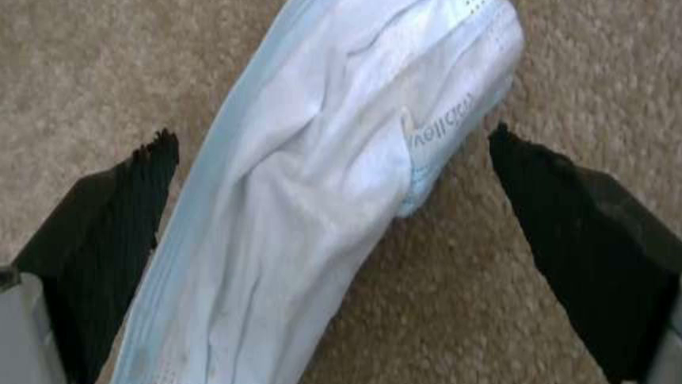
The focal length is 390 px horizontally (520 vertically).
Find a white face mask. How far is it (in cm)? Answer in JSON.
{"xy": [320, 197], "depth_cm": 11.8}
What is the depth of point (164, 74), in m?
0.159
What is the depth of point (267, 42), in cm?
13.7
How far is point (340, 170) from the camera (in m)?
0.121
